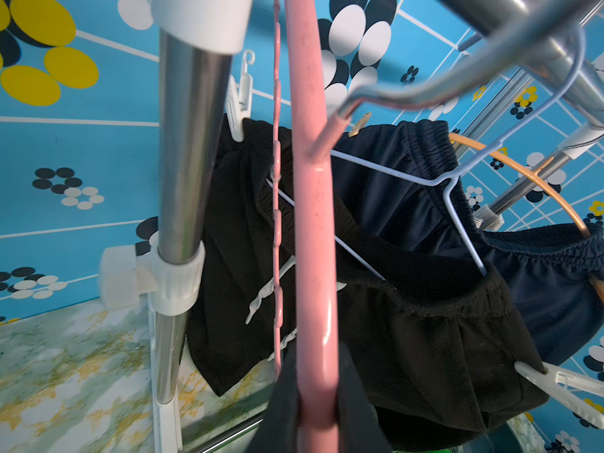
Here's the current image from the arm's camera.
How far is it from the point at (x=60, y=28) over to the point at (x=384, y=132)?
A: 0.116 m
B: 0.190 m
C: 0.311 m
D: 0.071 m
C

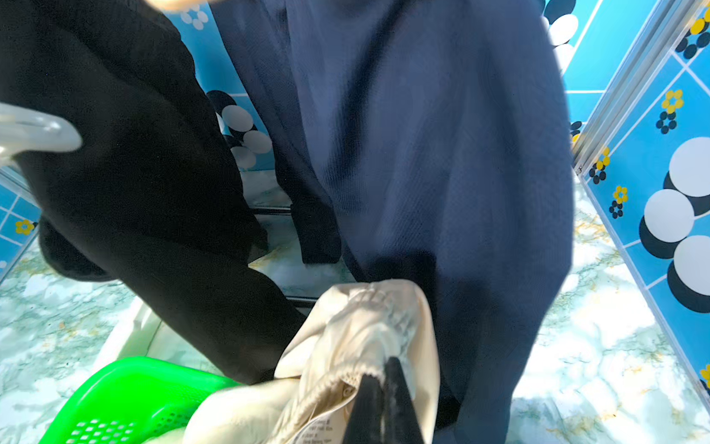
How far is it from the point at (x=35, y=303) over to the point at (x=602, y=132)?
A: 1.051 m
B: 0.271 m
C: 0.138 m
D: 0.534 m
A

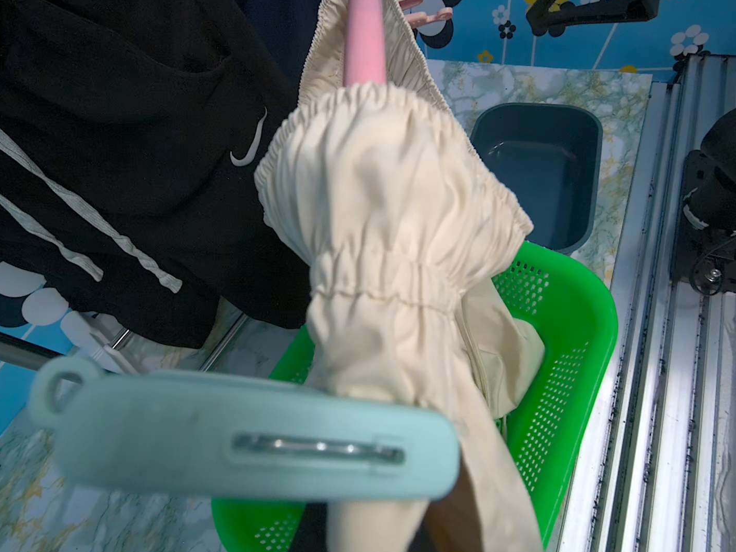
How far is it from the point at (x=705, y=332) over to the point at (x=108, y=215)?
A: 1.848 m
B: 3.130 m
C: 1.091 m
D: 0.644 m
D

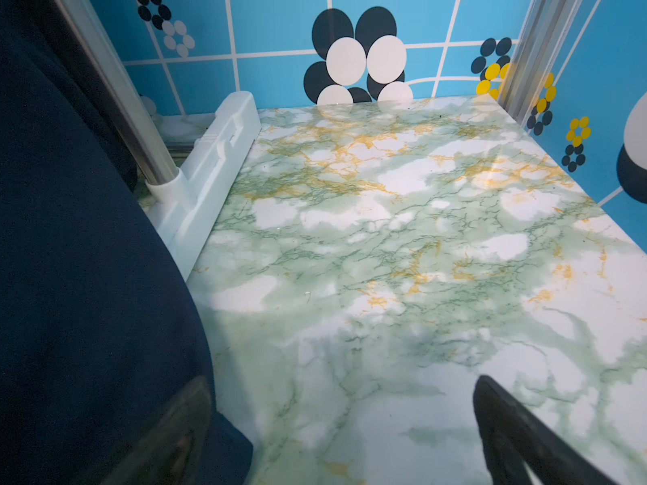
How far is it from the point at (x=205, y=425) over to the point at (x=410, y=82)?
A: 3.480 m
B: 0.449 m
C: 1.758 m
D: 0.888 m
B

